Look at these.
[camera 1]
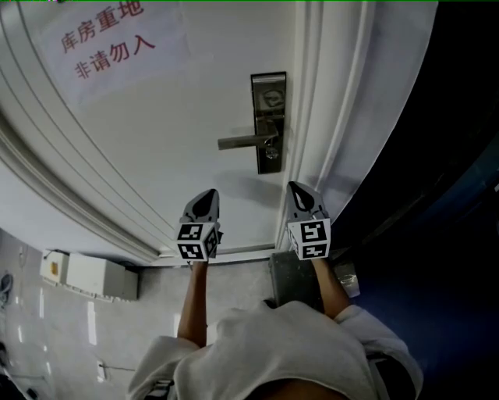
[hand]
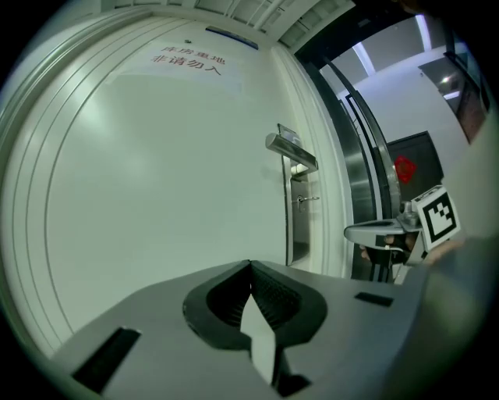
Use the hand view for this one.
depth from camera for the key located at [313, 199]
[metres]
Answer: Maybe 0.272 m.
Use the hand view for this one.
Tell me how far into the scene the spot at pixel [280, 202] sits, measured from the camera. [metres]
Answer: Looks like 0.232 m.
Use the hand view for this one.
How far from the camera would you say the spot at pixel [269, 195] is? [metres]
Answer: The depth is 0.221 m.
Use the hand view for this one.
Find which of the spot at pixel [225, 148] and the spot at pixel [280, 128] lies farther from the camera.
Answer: That would be the spot at pixel [280, 128].
